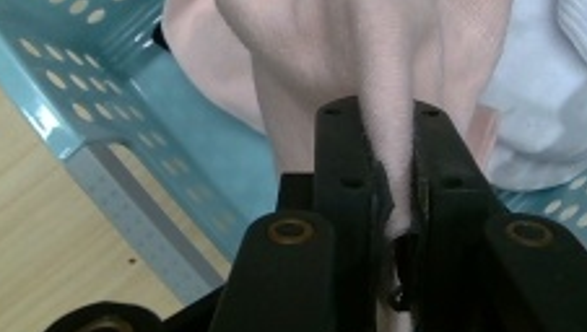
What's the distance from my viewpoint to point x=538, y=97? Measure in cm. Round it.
25 cm
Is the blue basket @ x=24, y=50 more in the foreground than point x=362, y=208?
No
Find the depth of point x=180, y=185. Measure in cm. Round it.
23 cm
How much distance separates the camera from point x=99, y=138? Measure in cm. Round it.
20 cm
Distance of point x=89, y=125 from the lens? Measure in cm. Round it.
20 cm
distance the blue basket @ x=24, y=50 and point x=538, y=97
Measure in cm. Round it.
21 cm
